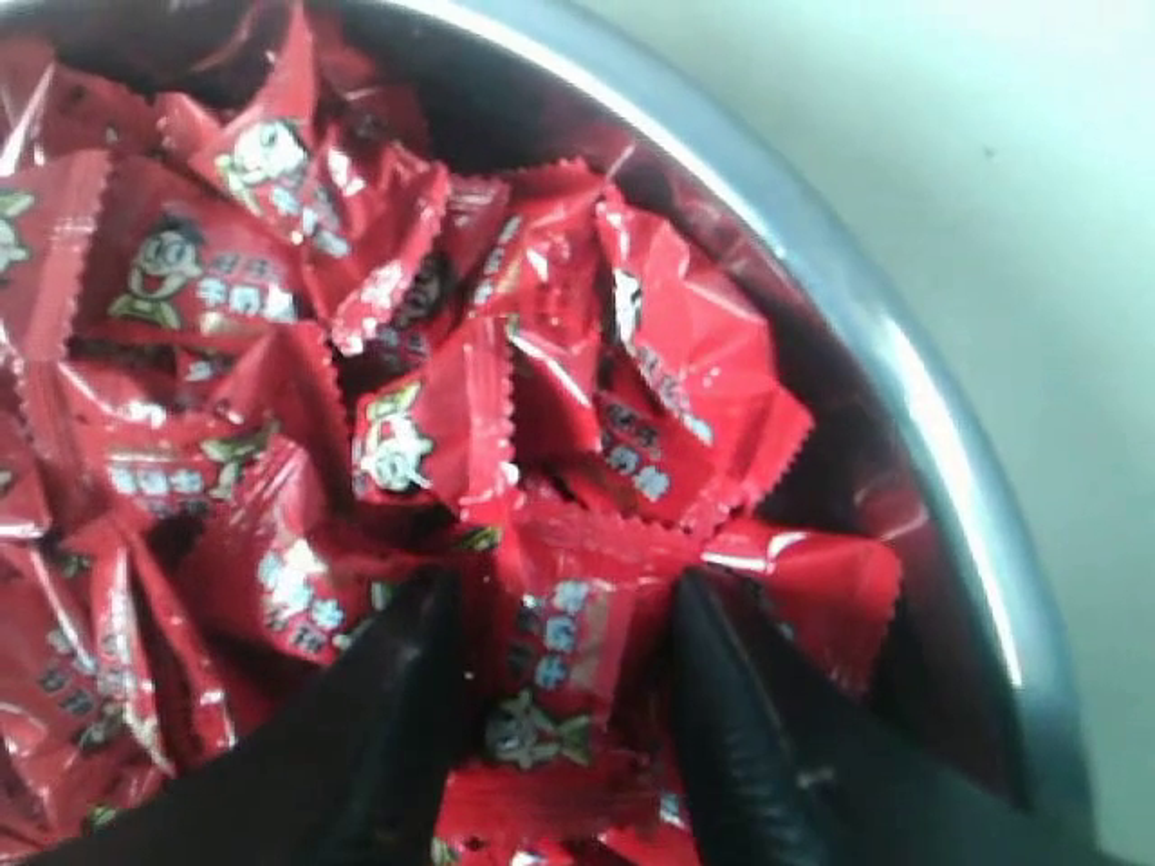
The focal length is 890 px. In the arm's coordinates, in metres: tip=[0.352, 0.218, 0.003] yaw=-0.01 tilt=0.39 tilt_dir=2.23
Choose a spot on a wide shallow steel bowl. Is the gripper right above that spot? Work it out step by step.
Wide shallow steel bowl: at (527, 82)
Spot straight below the gripper: (570, 631)
Offset right in the image ≈ -0.006 m
Offset up in the image ≈ 0.072 m
Image right, in the arm's axes = (cos(yaw), sin(yaw)) = (cos(-0.01), sin(-0.01)) = (1.000, -0.010)
Image up, in the arm's axes = (-sin(yaw), cos(yaw)) = (0.010, 1.000)
Move = offset right × image right + offset up × image up = -0.006 × (1.000, -0.010) + 0.072 × (0.010, 1.000) = (-0.005, 0.072) m
Target = tip + move = (0.352, 0.218) + (-0.005, 0.072) = (0.347, 0.290) m
Distance to move = √((-0.005)² + 0.072²) = 0.072 m
Lined up (within 0.02 m)? 0.072 ≥ 0.02, so no
